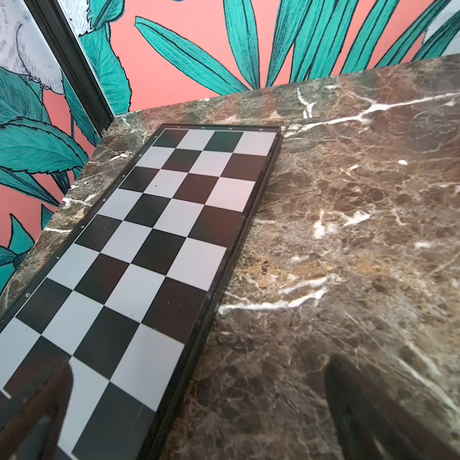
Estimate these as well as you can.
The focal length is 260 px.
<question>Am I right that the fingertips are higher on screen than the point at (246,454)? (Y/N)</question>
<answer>Y.</answer>
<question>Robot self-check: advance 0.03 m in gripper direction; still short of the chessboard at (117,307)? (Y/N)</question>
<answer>Y.</answer>
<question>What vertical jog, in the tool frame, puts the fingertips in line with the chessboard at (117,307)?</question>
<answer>Down 0.038 m.</answer>
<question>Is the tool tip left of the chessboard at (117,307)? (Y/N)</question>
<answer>N.</answer>
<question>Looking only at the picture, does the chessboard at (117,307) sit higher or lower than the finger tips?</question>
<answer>Higher.</answer>
